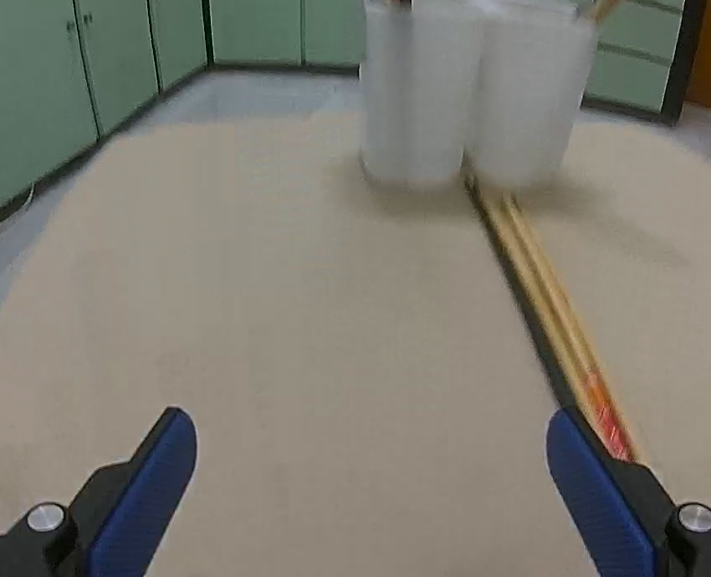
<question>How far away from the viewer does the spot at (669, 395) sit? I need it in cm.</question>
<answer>19.3 cm</answer>
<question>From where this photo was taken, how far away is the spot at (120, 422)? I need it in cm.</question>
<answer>18.6 cm</answer>
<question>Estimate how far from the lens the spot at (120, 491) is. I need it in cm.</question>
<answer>8.0 cm</answer>
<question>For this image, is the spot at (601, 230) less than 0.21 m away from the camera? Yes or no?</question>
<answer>no</answer>
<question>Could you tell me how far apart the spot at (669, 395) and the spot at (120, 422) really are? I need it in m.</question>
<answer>0.233 m</answer>
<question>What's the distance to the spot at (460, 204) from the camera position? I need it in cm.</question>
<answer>31.1 cm</answer>
